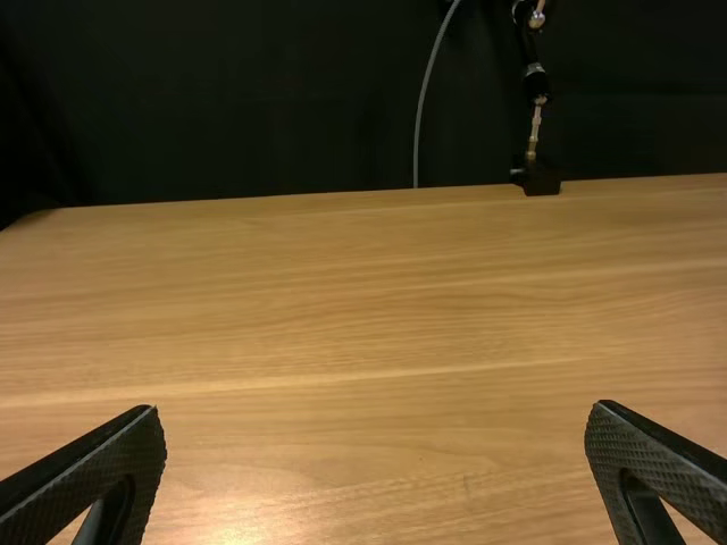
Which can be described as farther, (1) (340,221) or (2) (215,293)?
(1) (340,221)

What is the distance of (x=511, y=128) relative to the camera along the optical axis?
0.67 metres

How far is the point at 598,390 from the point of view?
29.2 centimetres

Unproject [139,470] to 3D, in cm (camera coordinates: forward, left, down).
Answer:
(7.3, 3.8, 3.3)

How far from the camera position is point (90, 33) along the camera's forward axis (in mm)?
566

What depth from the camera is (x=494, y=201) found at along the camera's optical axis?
567 millimetres

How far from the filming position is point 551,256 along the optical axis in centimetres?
44.3

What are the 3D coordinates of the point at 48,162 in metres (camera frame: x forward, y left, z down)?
(0.640, 0.465, -0.157)

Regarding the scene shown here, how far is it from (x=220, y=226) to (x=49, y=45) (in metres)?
0.34

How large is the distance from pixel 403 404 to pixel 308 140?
0.48m

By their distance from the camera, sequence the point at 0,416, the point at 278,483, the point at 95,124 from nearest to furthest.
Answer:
the point at 278,483, the point at 0,416, the point at 95,124

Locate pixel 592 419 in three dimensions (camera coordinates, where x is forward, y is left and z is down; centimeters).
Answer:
(7.8, -4.0, 2.7)

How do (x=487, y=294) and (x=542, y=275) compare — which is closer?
(x=487, y=294)

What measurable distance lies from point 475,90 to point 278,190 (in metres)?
0.33

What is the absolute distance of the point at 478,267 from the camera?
430 mm

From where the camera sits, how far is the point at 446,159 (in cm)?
68.9

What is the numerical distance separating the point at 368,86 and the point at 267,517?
1.851ft

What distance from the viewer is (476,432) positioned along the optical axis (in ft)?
0.88

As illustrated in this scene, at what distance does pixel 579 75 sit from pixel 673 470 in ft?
2.38

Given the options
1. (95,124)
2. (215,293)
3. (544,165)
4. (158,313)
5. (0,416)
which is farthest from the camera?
(95,124)

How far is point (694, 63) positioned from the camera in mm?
650

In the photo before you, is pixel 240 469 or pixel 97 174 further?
pixel 97 174

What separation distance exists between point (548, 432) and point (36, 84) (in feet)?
2.39
